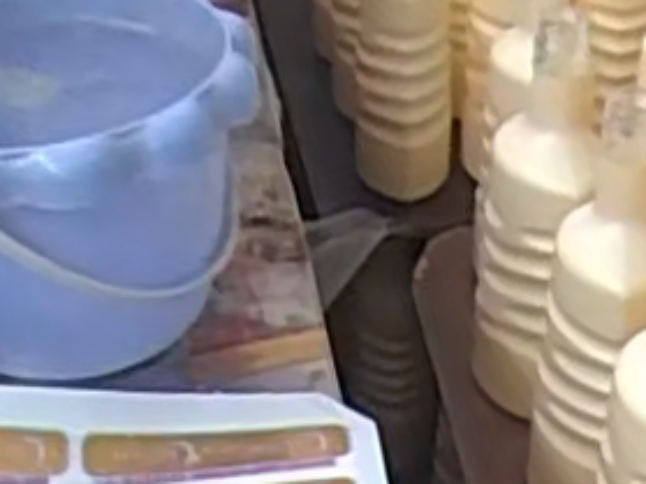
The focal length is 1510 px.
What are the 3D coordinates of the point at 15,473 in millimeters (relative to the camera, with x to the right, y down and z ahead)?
(-104, 78, 509)

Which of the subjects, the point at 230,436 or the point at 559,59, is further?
the point at 559,59

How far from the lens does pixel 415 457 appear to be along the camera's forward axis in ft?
4.472

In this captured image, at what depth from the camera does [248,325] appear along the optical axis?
1.958 feet

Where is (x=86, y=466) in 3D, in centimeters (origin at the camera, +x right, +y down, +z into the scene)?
(-8.1, 7.7, 51.4)

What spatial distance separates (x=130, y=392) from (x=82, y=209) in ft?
0.265

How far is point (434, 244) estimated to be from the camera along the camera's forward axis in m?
1.154

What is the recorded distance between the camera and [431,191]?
4.058 feet

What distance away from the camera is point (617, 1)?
1155 mm

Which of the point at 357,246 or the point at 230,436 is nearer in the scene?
the point at 230,436

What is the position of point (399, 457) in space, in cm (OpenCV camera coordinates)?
(6.8, 19.1, 133.3)

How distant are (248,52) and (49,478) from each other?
0.164 m

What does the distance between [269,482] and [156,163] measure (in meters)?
0.115

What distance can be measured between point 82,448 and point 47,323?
0.156 feet

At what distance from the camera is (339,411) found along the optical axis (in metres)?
0.539

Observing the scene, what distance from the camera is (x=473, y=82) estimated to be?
45.73 inches

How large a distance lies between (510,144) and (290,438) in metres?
0.395

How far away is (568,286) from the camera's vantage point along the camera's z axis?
32.62 inches

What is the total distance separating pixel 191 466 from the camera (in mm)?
520

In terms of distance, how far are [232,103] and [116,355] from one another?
0.112 m
